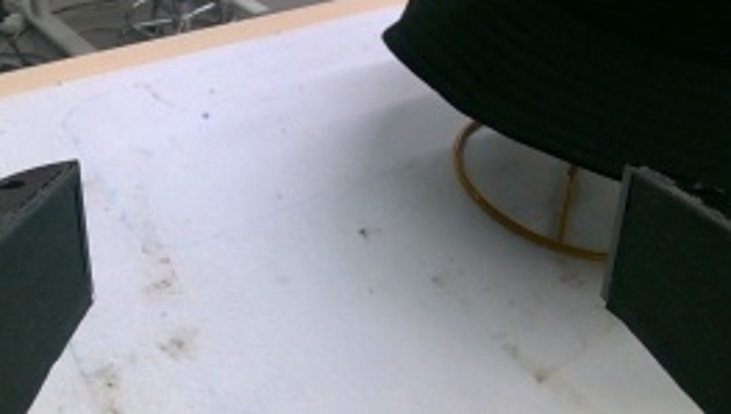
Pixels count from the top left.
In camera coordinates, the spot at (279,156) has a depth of 40.2 cm.
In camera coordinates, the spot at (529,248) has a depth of 36.8 cm.
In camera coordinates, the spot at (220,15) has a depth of 174.8 cm.
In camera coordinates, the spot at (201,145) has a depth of 39.9 cm.
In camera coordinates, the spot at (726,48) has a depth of 27.4 cm.
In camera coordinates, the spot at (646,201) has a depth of 9.7 cm.
